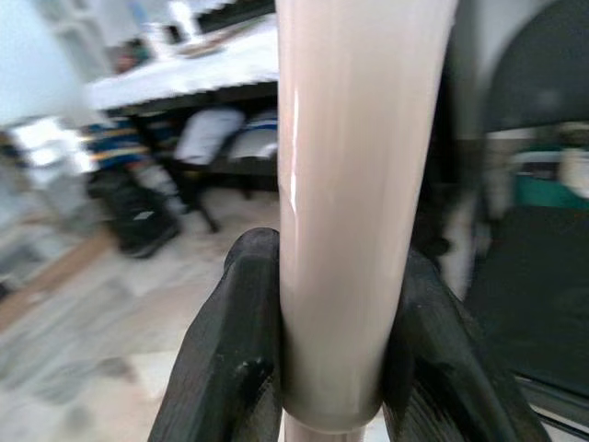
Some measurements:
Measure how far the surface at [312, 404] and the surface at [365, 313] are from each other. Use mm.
24 mm.
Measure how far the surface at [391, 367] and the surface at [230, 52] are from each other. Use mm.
1042 mm.
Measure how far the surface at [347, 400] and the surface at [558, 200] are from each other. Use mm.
992 mm.
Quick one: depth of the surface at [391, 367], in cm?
6.9 cm.
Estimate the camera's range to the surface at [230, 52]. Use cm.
96.9 cm.
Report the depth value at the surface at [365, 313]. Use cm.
6.3 cm.
